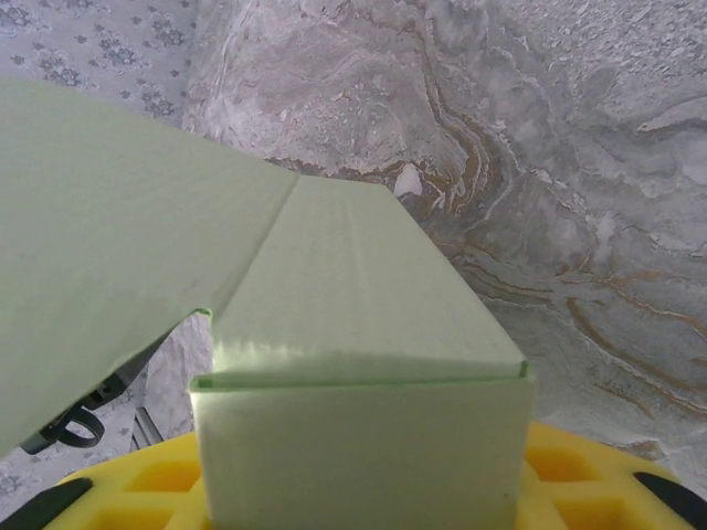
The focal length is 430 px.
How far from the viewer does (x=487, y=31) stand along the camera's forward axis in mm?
195

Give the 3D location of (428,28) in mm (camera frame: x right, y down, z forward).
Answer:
(39, -126, 227)

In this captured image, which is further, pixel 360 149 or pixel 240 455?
pixel 360 149

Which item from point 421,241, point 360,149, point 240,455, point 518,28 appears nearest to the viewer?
point 240,455

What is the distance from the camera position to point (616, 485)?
0.195 feet

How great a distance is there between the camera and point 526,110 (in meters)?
0.174

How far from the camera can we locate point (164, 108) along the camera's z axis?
2.242ft

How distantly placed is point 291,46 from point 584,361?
0.338 metres

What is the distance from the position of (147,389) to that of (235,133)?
16.58 inches

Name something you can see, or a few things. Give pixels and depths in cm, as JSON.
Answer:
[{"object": "paper box", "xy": [359, 453], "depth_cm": 5.2}]

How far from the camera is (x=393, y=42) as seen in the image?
0.821 ft

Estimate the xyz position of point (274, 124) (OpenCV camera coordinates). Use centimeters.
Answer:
(-7.0, -12.3, 37.5)

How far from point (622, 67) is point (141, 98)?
69.7 centimetres

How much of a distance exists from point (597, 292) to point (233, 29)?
1.666ft

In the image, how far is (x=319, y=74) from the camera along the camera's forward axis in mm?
318

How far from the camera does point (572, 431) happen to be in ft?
0.476

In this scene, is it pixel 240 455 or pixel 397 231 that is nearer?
pixel 240 455

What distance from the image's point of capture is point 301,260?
76 mm
